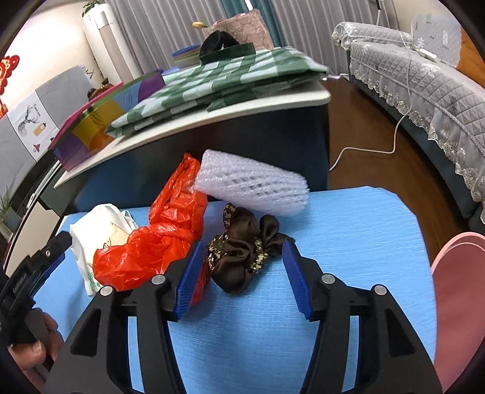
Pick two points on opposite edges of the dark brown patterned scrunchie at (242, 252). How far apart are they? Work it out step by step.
Real size ≈ 4.9 cm
Opposite edges: (213, 238), (267, 262)
Apparent size = √((267 − 213)² + (262 − 238)²) = 59 px
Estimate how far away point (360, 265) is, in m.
0.122
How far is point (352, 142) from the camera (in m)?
0.680
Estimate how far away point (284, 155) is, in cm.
16.0
